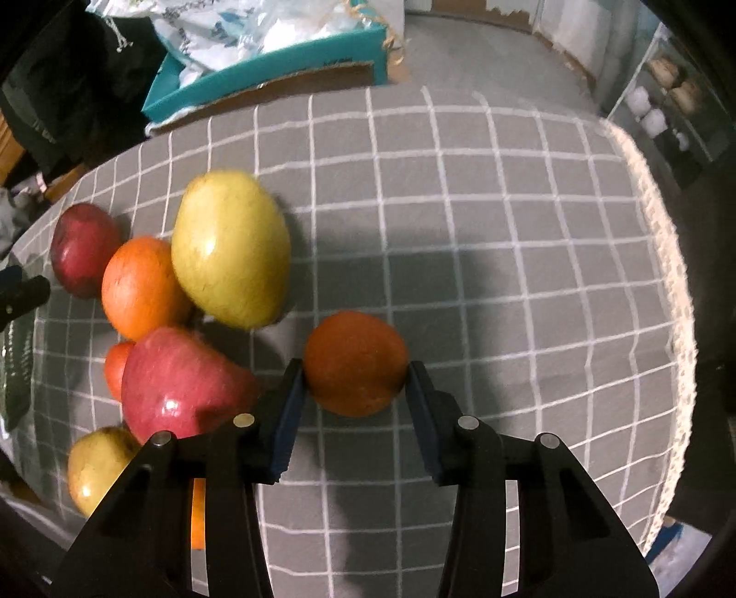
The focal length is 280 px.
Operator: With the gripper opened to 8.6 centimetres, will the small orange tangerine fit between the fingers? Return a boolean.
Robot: True
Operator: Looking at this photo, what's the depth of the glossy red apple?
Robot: 8.8 centimetres.
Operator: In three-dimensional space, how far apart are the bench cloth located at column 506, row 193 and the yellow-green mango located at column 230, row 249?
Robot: 16.1 centimetres.
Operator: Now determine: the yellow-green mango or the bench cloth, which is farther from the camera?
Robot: The bench cloth.
